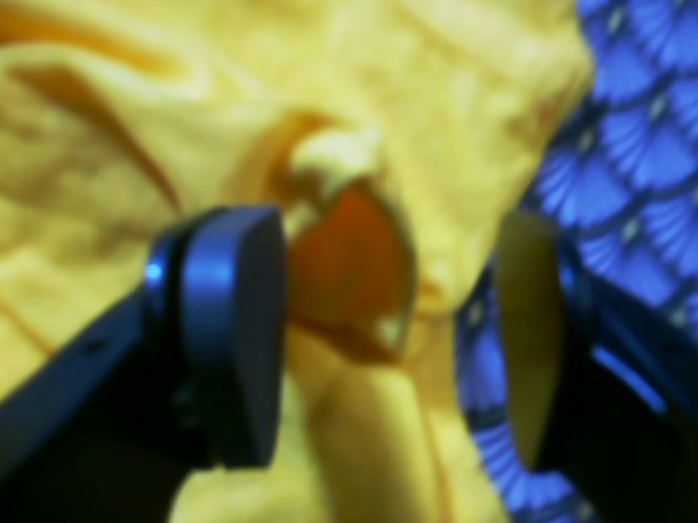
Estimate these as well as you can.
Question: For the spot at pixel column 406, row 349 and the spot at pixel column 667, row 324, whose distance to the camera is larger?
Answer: The spot at pixel column 406, row 349.

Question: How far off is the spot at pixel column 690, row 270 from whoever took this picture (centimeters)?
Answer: 18.4 centimetres.

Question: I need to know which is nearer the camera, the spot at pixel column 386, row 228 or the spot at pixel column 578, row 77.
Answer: The spot at pixel column 386, row 228.

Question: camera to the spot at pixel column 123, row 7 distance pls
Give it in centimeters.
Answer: 16.5 centimetres.

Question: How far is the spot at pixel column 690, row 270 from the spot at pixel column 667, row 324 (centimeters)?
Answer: 12.1 centimetres.

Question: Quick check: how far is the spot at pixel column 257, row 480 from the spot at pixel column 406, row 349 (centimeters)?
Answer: 5.2 centimetres.

